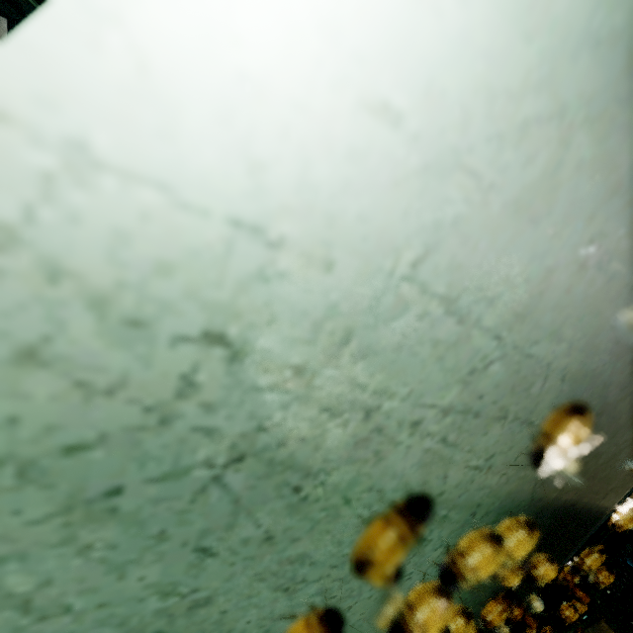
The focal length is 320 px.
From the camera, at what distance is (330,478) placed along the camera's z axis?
268 millimetres

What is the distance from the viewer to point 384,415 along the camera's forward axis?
0.84 feet

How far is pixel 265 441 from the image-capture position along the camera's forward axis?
0.22 m

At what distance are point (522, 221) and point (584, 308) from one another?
5.8 inches

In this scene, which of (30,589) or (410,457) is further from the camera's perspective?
(410,457)

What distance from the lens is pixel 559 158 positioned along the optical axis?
0.21 meters

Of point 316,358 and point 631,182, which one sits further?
point 631,182

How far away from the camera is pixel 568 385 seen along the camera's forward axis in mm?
358

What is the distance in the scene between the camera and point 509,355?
0.29 metres

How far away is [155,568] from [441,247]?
0.31m

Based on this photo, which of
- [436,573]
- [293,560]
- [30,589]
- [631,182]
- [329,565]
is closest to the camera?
[30,589]

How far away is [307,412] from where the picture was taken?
223 millimetres

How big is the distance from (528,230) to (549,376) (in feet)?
0.62

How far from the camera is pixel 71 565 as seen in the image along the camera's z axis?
0.20 metres

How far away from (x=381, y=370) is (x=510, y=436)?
0.78ft

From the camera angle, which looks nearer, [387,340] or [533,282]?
[387,340]

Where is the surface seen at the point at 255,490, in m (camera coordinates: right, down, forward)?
(-0.05, 0.13, 0.24)

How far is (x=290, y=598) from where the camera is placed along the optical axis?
34 cm

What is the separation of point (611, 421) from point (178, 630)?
0.60 m

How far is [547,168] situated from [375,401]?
0.20m

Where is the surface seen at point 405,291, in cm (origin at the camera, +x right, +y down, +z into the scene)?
(6, -2, 21)

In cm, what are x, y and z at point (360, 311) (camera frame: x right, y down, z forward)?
(3, 0, 20)

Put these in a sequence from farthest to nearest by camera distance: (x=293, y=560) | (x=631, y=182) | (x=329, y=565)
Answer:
(x=329, y=565) → (x=293, y=560) → (x=631, y=182)
